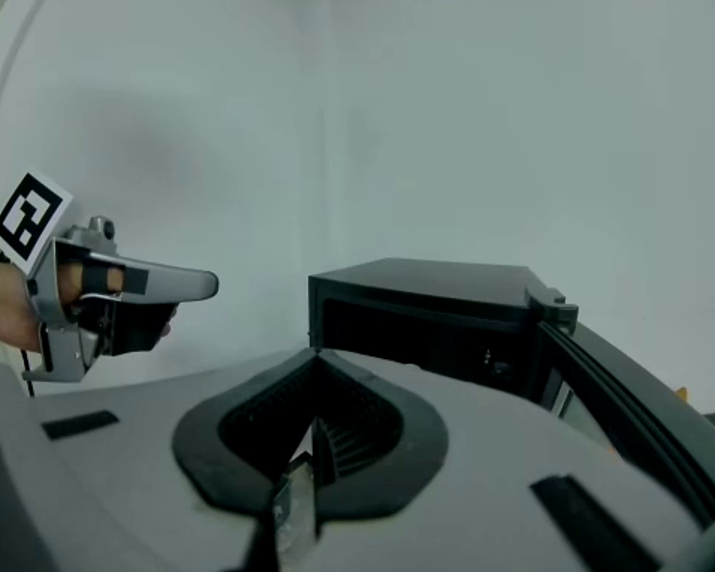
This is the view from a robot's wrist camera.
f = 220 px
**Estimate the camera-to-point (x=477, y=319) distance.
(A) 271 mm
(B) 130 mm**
A

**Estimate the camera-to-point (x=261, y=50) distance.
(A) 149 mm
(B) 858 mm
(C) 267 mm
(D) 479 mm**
D

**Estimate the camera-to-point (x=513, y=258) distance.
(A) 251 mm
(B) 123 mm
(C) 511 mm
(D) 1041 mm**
C

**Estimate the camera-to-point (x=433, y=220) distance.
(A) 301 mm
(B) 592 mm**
B

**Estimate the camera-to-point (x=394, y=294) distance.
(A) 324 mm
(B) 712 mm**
A

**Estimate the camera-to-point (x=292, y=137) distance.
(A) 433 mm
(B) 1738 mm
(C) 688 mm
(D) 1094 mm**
C

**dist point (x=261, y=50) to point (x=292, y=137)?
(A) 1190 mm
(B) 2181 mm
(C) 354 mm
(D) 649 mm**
C

